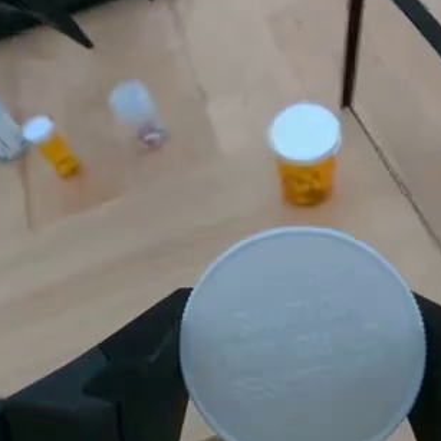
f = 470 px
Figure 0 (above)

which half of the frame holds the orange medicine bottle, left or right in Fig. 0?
left
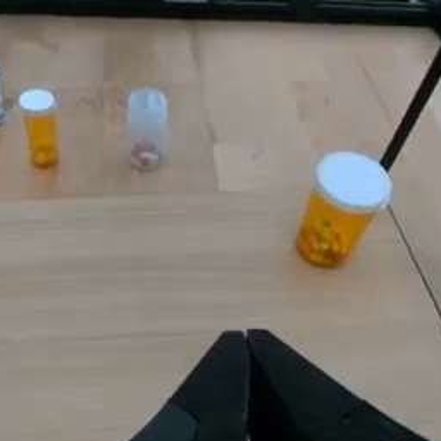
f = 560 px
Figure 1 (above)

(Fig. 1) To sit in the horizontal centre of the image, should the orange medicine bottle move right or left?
left
